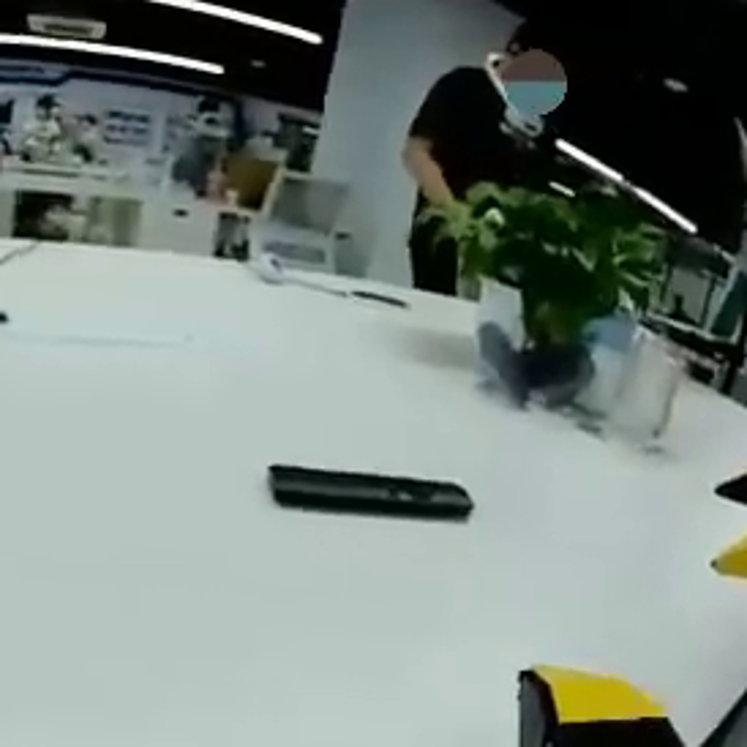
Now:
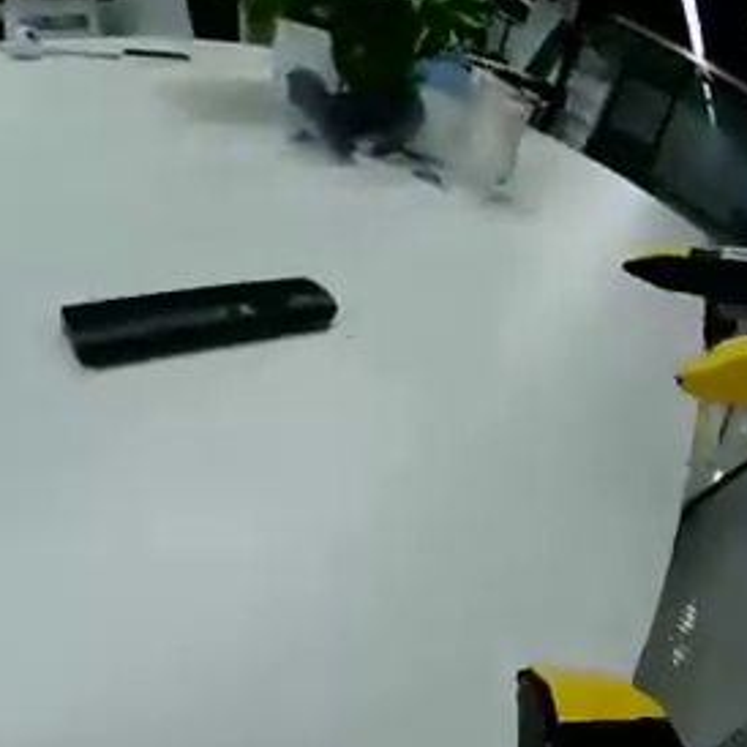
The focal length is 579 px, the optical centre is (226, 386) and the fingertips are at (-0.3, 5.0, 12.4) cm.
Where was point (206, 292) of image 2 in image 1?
[377, 479]
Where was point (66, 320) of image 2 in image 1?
[271, 473]
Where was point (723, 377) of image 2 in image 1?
out of view
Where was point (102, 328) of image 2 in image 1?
[295, 483]
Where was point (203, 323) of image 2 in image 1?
[370, 497]
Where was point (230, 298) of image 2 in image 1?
[394, 485]
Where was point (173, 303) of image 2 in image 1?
[351, 480]
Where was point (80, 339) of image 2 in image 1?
[278, 486]
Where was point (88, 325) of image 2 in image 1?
[286, 479]
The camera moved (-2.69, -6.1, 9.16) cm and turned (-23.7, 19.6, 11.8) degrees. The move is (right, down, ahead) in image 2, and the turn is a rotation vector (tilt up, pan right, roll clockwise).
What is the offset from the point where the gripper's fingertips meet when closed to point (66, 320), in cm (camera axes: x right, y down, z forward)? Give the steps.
In image 1: (271, 473)
Lens distortion: small
Corrected for the turn = (271, 473) rotated by (23.7, -19.6, -11.8) degrees = (58, 237)
Shift in y = 237 - 320 = -83 px
Pixels from centre = 237 - 386 = -149 px
Depth = (focal length × move down - pixels from centre × move ahead) / shift = (579 × (-6.1) - (-149) × 9.16) / (-83) = (-3531.9 - (-1364.84)) / (-83) = -2167.06 / (-83) = 26.1 cm
Right of the camera ≈ -7.4 cm
Down from the camera ≈ -3.1 cm
Offset = (right, down, depth) - fingertips = (-7.4, -3.1, 26.1) - (-0.3, 5.0, 12.4) = (-7.1, -8.1, 13.7) cm
Would closing now pinch that exact spot? no
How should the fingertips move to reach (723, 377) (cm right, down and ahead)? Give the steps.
In image 1: out of view, so can't triangulate
Depth by eye ≈ 19.1 cm
Right of the camera ≈ 22.7 cm
Down from the camera ≈ -0.4 cm
Offset = (right, down, depth) - fingertips = (22.7, -0.4, 19.1) - (-0.3, 5.0, 12.4) = (23.0, -5.4, 6.7) cm
Would closing now pinch that exact spot? no
